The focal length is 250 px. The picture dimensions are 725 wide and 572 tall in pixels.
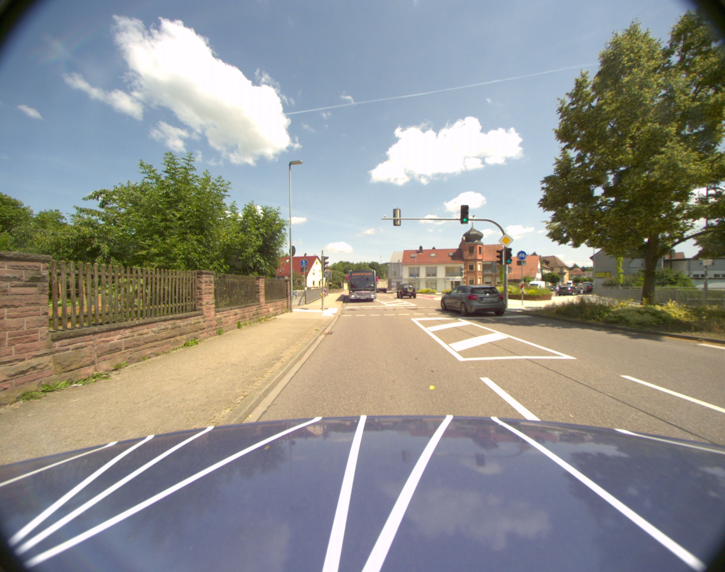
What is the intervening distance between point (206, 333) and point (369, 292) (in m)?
17.4

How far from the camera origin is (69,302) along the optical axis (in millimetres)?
3769

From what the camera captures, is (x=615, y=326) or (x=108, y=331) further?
(x=615, y=326)

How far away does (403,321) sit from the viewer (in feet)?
36.5

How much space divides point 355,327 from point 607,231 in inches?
442

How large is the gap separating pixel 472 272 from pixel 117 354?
53068 mm

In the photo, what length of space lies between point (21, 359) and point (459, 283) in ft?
182

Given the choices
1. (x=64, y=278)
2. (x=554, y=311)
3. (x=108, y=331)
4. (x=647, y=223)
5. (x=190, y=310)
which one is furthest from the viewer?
(x=554, y=311)

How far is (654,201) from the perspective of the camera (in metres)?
8.00

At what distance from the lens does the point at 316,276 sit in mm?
62768

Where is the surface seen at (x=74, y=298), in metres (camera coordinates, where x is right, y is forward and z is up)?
(-4.38, 3.85, -0.14)

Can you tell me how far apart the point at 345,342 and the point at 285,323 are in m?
4.09

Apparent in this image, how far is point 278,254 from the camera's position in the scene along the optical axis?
12.8 metres

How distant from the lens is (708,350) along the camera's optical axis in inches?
240

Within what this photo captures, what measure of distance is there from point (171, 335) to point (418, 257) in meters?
52.0

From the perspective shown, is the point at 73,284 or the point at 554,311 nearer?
the point at 73,284

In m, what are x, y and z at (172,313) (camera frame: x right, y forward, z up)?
(-4.36, 5.79, -0.56)

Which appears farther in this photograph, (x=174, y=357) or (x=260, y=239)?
(x=260, y=239)

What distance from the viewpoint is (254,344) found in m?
7.02

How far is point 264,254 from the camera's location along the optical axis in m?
11.7

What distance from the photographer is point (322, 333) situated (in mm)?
8606

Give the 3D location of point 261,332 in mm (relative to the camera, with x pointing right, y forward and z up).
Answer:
(-3451, 8615, -1470)

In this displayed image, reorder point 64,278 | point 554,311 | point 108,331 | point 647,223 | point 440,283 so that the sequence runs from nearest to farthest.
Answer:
point 64,278 → point 108,331 → point 647,223 → point 554,311 → point 440,283
